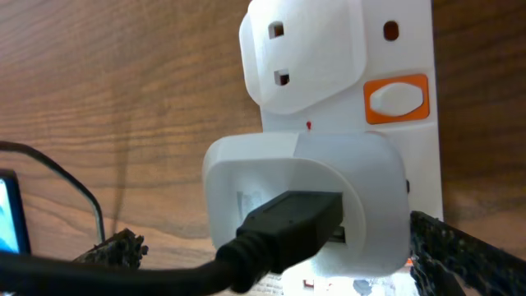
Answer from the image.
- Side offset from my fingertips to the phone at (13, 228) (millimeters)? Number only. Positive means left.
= +263
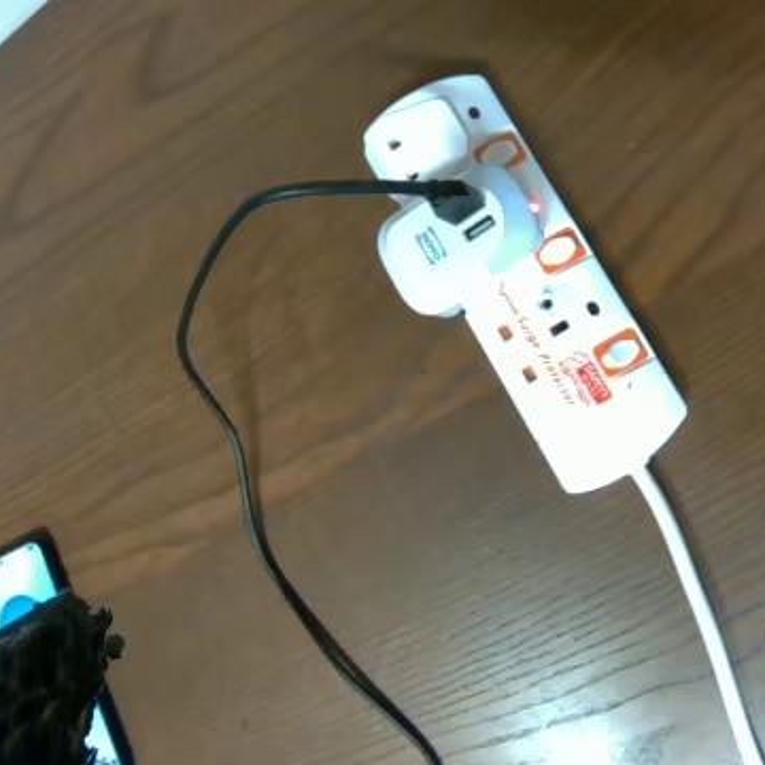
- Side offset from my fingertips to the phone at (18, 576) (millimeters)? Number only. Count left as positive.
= +253
